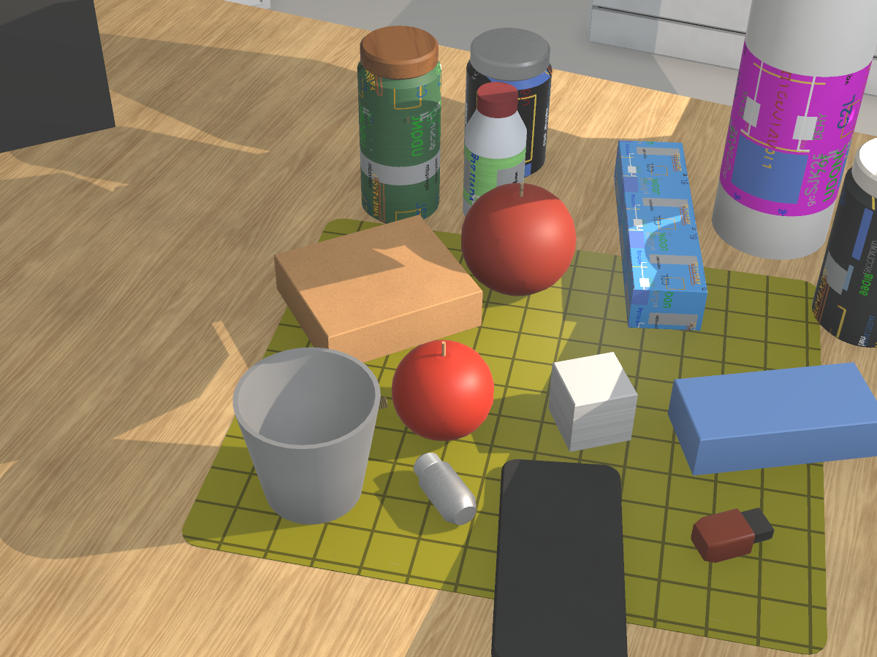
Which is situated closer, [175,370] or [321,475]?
[321,475]

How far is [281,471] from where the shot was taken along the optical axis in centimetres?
72.1

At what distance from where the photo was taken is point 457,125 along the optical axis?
110.3 cm

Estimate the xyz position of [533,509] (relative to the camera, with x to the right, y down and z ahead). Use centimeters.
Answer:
(5.6, 10.8, 76.0)

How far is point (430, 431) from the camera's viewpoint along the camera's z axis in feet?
2.58

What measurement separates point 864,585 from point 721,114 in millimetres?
515

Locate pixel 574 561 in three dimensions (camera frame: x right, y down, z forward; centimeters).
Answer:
(7.8, 13.3, 73.1)

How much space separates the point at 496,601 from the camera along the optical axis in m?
0.71

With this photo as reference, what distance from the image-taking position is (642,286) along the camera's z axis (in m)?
0.88

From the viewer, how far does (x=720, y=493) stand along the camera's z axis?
783mm

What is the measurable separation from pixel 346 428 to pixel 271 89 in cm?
46.5

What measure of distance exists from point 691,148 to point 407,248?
0.993ft

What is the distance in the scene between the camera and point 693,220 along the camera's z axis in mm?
938

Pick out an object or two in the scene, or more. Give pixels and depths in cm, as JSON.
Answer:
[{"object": "cube", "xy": [592, 401], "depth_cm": 78.3}, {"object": "plug", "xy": [730, 533], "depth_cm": 73.5}]

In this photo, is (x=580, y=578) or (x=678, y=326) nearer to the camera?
(x=580, y=578)

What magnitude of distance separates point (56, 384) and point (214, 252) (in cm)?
16.9

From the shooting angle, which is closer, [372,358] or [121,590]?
[121,590]

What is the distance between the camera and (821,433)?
2.575ft
